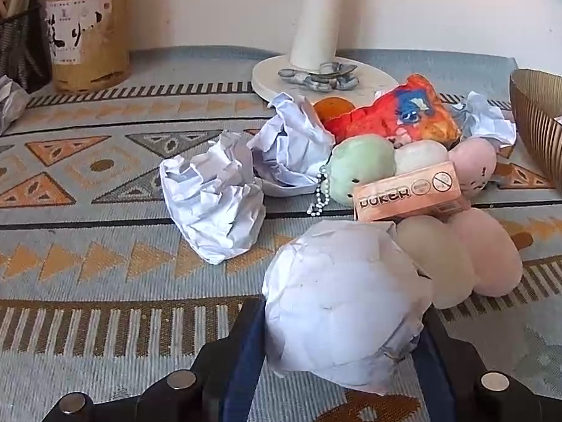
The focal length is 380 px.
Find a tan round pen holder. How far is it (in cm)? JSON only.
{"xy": [85, 13], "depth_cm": 27.9}
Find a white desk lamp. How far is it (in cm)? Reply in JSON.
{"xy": [315, 41], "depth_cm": 37.8}
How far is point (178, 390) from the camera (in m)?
0.073
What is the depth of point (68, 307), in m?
0.150
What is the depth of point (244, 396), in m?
0.085
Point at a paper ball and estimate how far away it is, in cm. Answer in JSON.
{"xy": [346, 298], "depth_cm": 9.6}
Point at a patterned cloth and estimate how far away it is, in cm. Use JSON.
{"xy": [41, 276], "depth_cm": 15.9}
